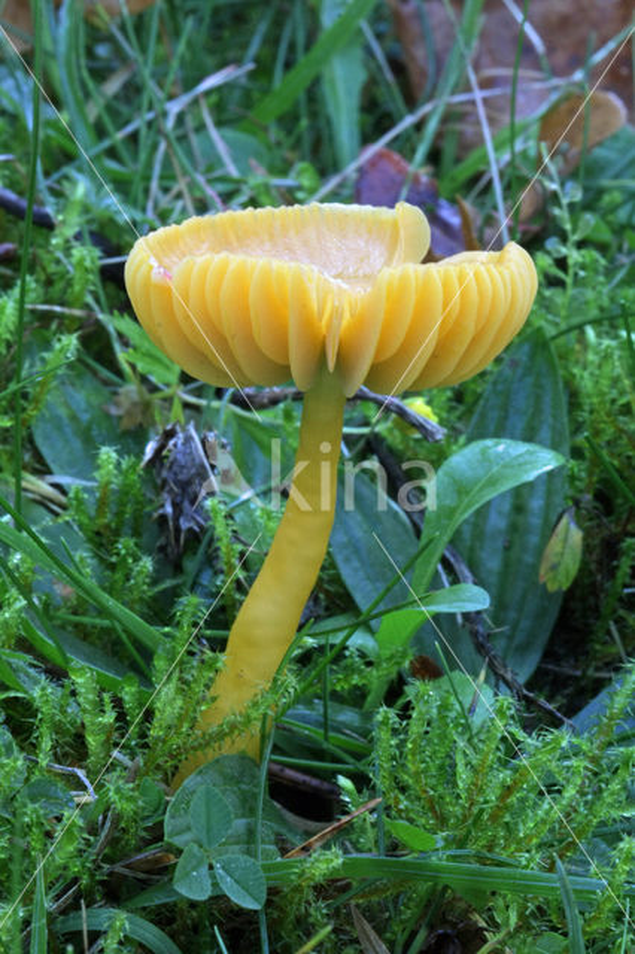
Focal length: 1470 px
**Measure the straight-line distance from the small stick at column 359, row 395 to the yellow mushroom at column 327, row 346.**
In the real scene, the small stick at column 359, row 395 and the yellow mushroom at column 327, row 346 are separated by 5.0 centimeters, point to point.

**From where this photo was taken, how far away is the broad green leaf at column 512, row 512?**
The broad green leaf at column 512, row 512 lies at roughly 19.7 centimeters from the camera.

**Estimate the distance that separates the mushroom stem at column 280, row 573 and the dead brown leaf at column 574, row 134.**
The vector from the mushroom stem at column 280, row 573 to the dead brown leaf at column 574, row 134 has a length of 14.9 centimeters.

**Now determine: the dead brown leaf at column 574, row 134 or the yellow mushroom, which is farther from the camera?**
Comparing how far the dead brown leaf at column 574, row 134 and the yellow mushroom are from the camera, the farther is the dead brown leaf.

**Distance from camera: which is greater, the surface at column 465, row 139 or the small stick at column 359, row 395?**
Between the surface at column 465, row 139 and the small stick at column 359, row 395, the object deeper in the scene is the surface at column 465, row 139.

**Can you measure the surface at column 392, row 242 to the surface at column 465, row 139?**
The distance from the surface at column 392, row 242 to the surface at column 465, row 139 is 13.1 centimeters.

